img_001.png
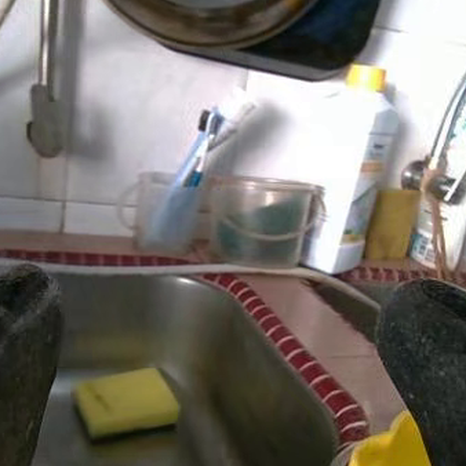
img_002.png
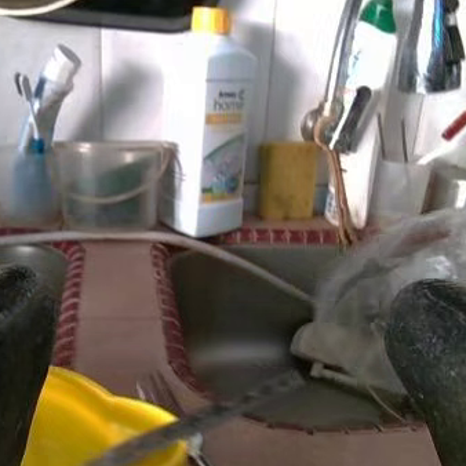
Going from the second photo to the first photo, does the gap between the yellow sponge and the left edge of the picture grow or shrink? shrink
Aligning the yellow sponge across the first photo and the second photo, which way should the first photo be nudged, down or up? up
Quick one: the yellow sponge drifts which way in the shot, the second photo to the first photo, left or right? left
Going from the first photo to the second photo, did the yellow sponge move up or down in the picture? up
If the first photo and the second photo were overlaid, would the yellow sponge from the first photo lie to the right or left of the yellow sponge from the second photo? left
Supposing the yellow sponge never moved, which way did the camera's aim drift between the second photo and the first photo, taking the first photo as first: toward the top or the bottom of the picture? the bottom
